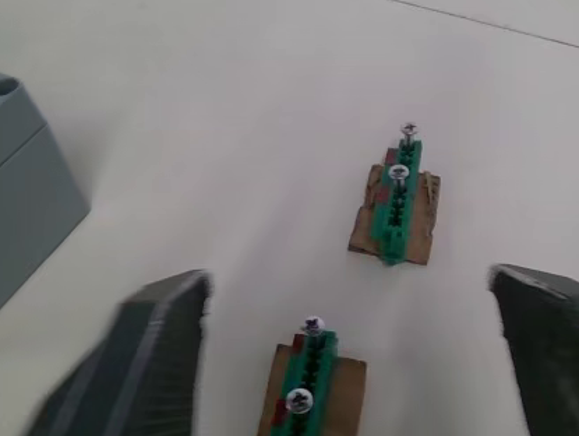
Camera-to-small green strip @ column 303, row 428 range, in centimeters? Somewhere near 13.0cm.
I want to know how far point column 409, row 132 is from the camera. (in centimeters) The depth is 19.0cm.
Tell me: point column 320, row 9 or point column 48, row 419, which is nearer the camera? Point column 48, row 419, I think.
